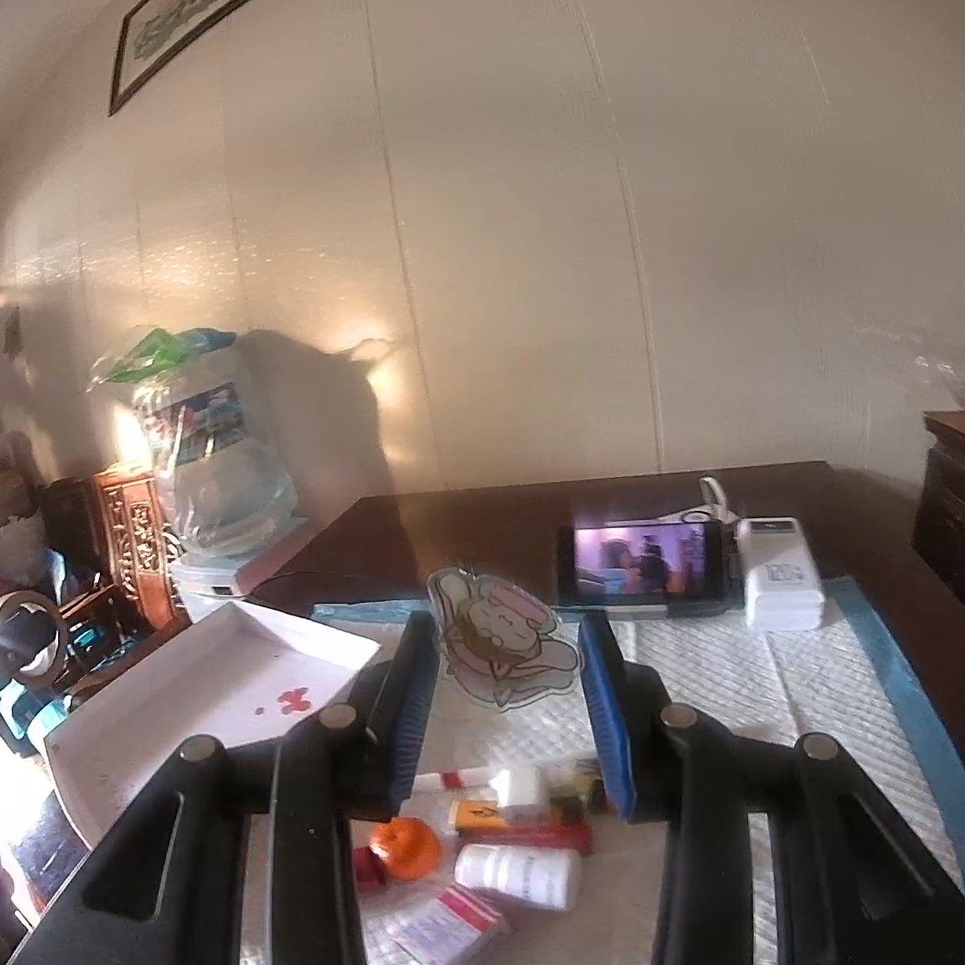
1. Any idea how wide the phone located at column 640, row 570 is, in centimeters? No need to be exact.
Roughly 8 cm.
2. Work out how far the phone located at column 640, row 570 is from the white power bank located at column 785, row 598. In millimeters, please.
133 mm
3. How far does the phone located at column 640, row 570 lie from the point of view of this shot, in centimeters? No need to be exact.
The phone located at column 640, row 570 sits about 42 cm away.
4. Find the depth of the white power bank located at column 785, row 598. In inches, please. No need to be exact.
The camera is 14 in from the white power bank located at column 785, row 598.
